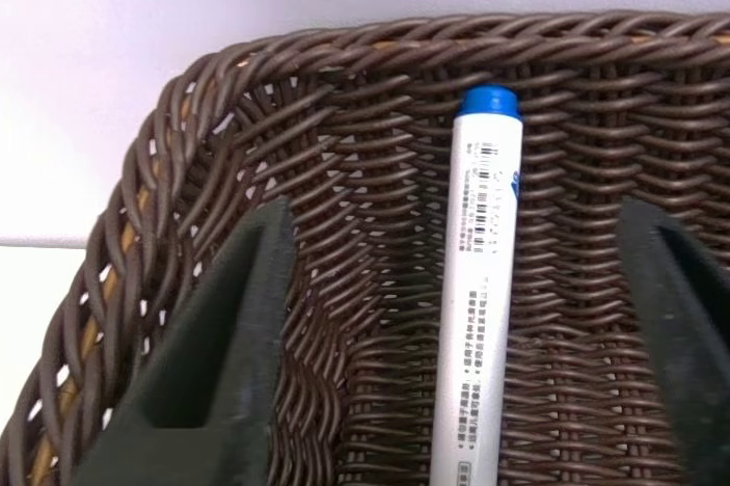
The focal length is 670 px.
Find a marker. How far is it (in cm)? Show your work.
Pixel: (489, 130)
Opposite edges: (439, 342), (504, 346)
Apparent size = √((504 − 439)² + (346 − 342)²) = 65 px
Physical size ≈ 1.5 cm
Depth = focal length × physical size ÷ apparent size = 670 × 1.5 ÷ 65 = 15.5 cm
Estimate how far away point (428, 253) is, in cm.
20.9
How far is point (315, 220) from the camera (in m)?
0.191
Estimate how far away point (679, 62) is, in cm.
15.4
